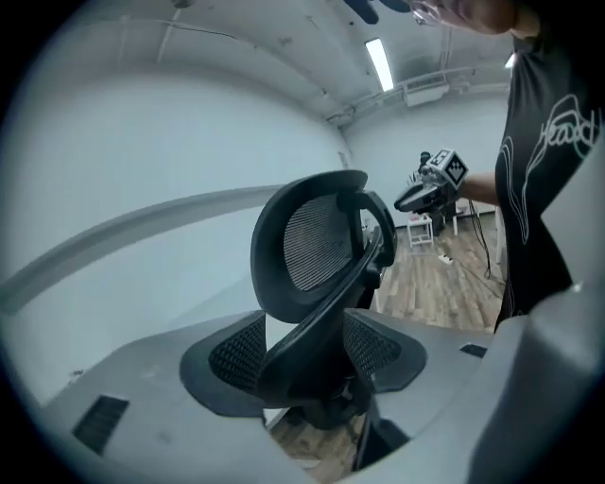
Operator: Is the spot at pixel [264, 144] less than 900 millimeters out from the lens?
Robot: no
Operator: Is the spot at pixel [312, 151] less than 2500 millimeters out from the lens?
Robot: yes
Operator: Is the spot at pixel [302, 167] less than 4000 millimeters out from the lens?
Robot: yes
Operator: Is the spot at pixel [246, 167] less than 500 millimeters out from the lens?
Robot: no
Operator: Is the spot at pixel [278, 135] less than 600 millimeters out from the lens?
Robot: no
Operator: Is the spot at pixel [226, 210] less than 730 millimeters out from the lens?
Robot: no
